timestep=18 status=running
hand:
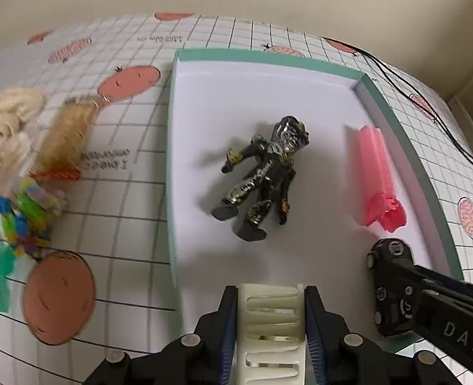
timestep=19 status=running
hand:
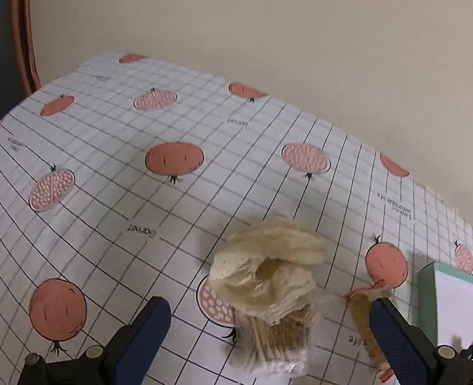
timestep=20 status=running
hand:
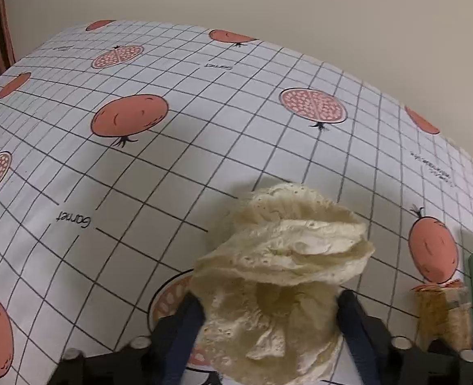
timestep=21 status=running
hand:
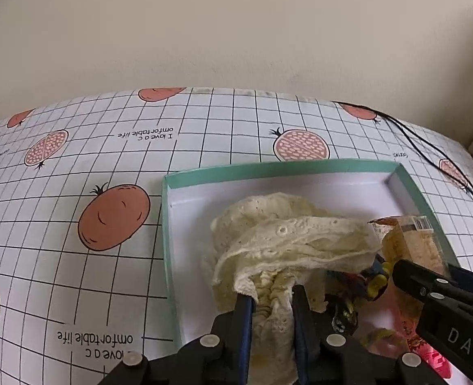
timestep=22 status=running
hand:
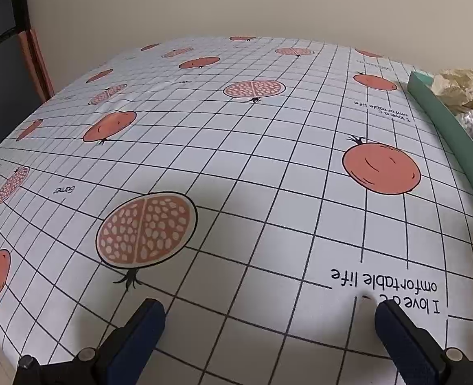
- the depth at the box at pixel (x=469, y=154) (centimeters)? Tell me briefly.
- Close to 15.5 cm.
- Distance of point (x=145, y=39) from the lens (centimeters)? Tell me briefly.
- Estimated at 68.8 cm.
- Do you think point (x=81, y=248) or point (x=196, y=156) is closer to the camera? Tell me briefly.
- Point (x=81, y=248), I think.
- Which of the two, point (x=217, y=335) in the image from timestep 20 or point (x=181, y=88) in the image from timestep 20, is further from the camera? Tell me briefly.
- Point (x=181, y=88) in the image from timestep 20, I'd say.
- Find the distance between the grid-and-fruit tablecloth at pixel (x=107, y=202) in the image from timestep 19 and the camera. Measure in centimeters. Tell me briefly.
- Close to 25.3 cm.
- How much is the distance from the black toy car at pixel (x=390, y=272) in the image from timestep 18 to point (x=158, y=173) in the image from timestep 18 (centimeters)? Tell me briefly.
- Roughly 18.3 cm.
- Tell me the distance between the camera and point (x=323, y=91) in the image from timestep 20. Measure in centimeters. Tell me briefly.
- Maybe 25.9 cm.
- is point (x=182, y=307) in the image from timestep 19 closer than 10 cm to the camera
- No.
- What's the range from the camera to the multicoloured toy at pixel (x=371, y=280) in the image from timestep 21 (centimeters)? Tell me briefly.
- 13.2 cm, roughly.
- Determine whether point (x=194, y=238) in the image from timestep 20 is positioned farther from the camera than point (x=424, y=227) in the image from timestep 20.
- No.
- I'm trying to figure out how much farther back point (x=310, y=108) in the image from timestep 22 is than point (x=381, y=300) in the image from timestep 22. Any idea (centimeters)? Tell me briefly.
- Looks like 14.1 cm.
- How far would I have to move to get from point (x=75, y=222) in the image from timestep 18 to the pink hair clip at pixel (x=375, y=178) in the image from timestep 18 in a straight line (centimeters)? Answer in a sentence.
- It comes to 24.3 cm.
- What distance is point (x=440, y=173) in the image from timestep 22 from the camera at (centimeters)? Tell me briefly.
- Roughly 16.5 cm from the viewpoint.
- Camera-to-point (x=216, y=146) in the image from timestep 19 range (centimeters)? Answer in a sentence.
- It's about 32.9 cm away.
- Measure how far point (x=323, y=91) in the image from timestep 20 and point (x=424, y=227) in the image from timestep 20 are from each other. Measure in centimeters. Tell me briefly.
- About 18.2 cm, straight-line.
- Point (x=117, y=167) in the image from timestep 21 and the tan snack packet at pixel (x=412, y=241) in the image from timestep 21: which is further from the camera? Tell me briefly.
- Looks like point (x=117, y=167) in the image from timestep 21.
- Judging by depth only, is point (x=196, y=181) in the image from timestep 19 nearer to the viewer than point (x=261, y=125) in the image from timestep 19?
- Yes.
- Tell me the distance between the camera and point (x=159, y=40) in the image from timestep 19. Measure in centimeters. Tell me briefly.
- 49.7 cm, roughly.
